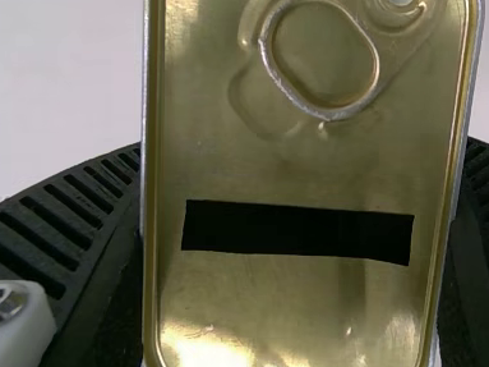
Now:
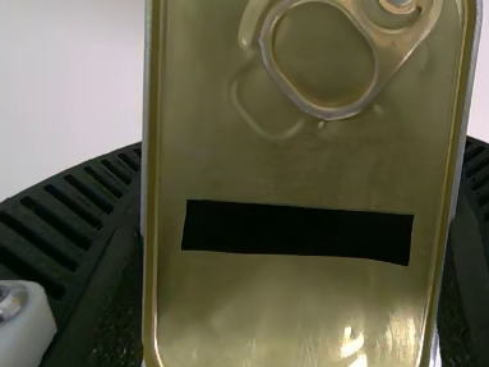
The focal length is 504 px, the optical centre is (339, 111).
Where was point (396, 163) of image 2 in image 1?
moved
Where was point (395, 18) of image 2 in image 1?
moved
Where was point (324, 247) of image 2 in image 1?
moved
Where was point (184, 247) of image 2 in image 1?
moved
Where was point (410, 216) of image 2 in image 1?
moved
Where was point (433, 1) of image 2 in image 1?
moved
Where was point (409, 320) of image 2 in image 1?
moved
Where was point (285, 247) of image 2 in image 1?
moved
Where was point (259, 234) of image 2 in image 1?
moved
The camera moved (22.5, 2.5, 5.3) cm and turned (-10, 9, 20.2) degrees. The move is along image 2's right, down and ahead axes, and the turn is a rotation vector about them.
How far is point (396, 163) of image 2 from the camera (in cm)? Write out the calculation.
Match in image 1: it moved, so can't triangulate
Depth by eye ≈ 8.6 cm
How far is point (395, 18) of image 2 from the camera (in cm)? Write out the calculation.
Match in image 1: it moved, so can't triangulate
Depth by eye ≈ 8.2 cm
